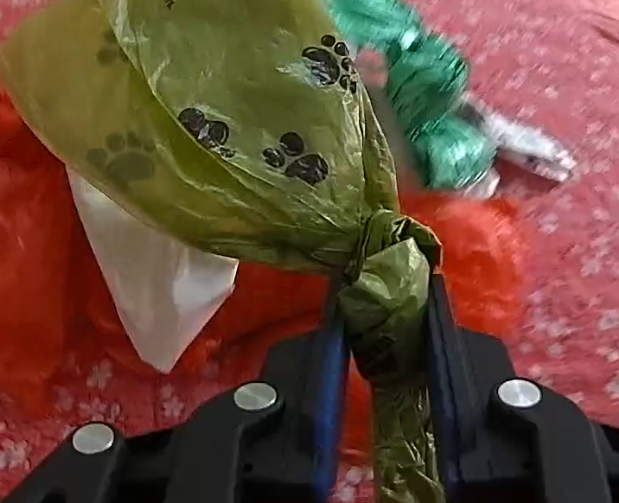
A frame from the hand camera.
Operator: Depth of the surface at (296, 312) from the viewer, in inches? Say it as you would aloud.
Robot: seven inches
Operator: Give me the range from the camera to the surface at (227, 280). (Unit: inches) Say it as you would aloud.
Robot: six inches
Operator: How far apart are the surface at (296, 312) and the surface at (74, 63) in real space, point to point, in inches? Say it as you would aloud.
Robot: four inches
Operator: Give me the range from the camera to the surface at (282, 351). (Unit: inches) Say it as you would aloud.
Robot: four inches
